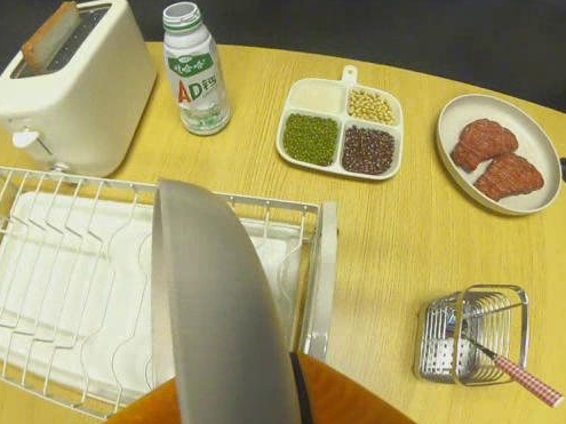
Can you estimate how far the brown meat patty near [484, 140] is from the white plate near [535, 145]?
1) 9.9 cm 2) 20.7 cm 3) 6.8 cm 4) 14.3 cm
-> 1)
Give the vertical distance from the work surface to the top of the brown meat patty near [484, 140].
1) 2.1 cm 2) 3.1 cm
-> 1)
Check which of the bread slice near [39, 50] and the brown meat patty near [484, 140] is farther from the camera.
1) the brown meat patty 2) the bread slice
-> 1)
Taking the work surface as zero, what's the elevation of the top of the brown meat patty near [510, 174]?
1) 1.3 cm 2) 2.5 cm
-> 2)
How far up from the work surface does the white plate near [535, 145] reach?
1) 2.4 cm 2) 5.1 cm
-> 1)
